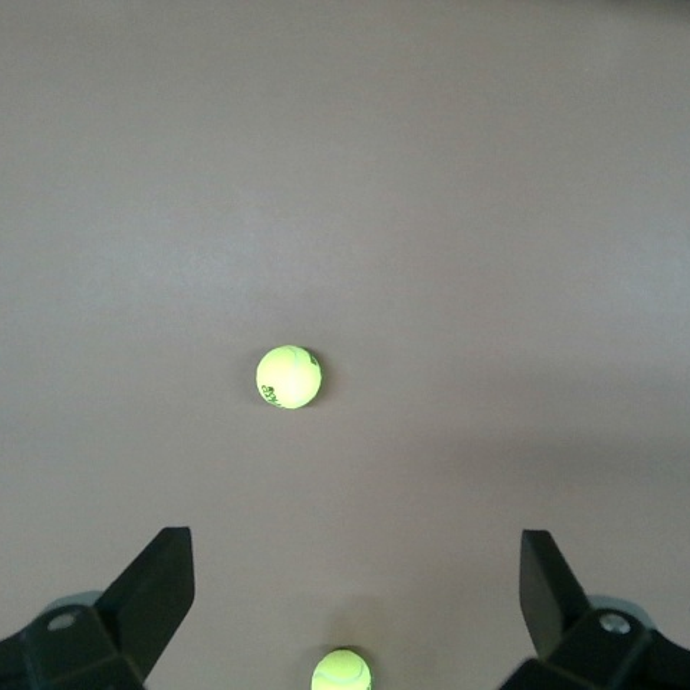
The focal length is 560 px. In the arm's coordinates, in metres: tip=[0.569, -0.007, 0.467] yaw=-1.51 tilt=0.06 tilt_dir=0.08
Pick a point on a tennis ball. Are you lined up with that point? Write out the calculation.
Tennis ball: pixel (289, 374)
Going straight down, the gripper lands at: (383, 393)
Offset right in the image ≈ -0.095 m
Offset up in the image ≈ 0.028 m
Image right, in the arm's axes = (cos(yaw), sin(yaw)) = (cos(-1.51), sin(-1.51)) = (0.061, -0.998)
Image up, in the arm's axes = (-sin(yaw), cos(yaw)) = (0.998, 0.061)
Move = offset right * image right + offset up * image up = -0.095 * (0.061, -0.998) + 0.028 * (0.998, 0.061) = (0.022, 0.097) m
Target = tip + move = (0.569, -0.007) + (0.022, 0.097) = (0.591, 0.090) m
Length of the move = sqrt(0.022^2 + 0.097^2) = 0.099 m
Lined up (within 0.02 m)? 0.099 >= 0.02, so no
